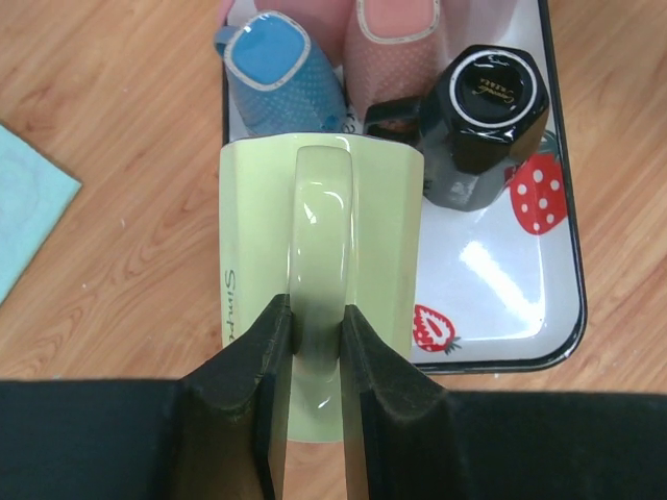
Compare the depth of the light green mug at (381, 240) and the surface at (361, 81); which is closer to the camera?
light green mug at (381, 240)
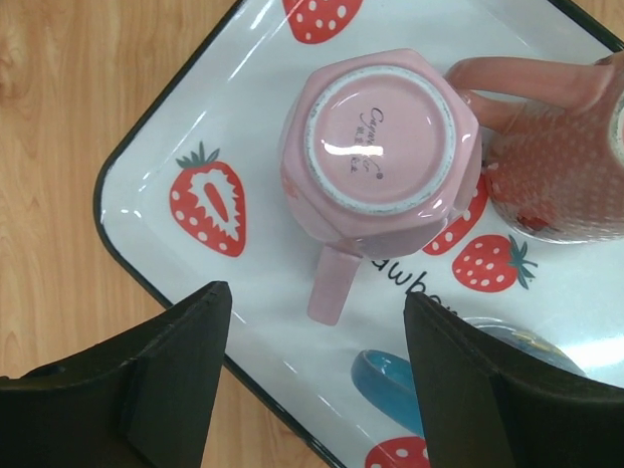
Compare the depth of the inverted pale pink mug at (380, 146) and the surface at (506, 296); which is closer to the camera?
inverted pale pink mug at (380, 146)
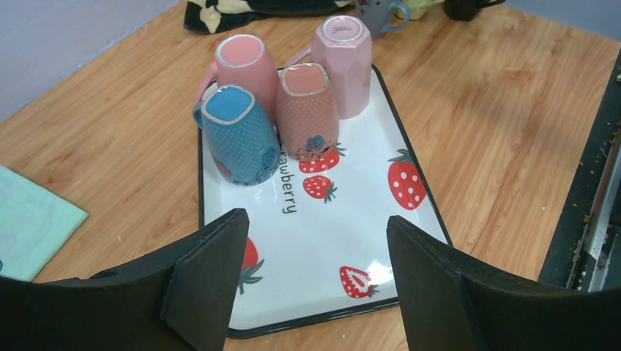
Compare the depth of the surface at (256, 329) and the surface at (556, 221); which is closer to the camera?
surface at (256, 329)
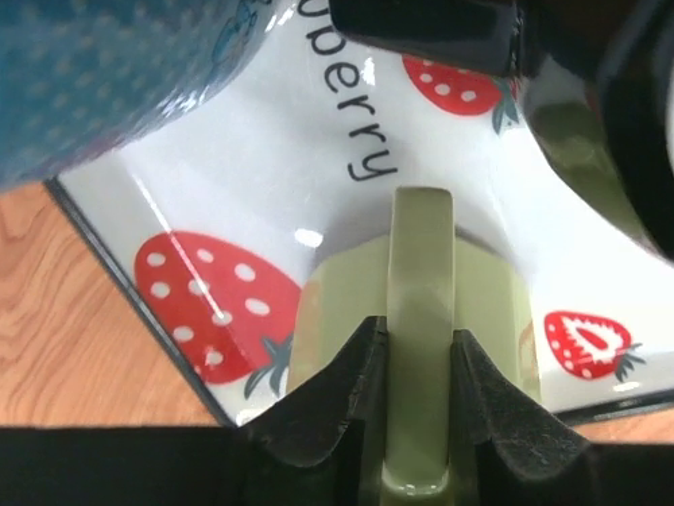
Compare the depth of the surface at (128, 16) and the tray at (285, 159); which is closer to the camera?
surface at (128, 16)
